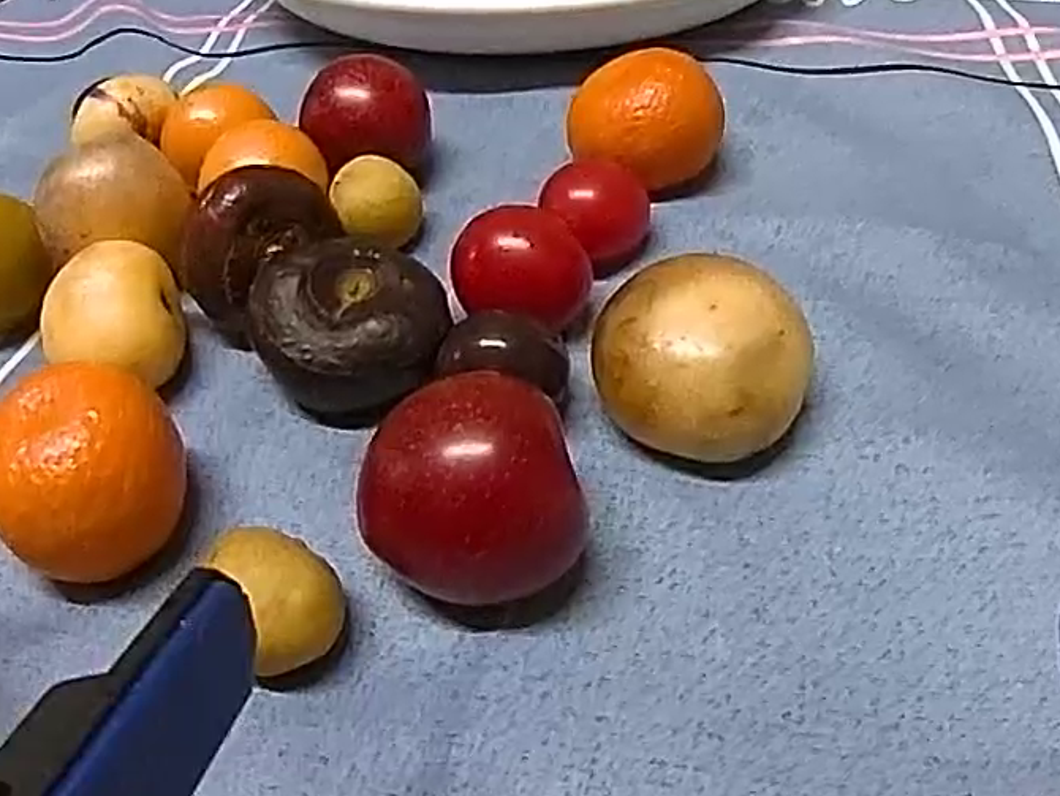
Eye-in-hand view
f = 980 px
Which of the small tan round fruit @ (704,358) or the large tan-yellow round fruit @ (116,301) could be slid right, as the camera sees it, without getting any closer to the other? the small tan round fruit
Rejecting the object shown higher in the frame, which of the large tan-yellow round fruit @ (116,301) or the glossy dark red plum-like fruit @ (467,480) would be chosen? the glossy dark red plum-like fruit
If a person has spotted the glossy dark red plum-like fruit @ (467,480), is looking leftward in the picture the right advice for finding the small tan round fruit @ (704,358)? no
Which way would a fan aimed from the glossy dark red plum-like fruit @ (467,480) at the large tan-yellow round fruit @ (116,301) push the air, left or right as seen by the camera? left
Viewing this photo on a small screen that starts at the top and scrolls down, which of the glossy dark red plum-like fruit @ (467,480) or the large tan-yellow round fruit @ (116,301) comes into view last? the glossy dark red plum-like fruit
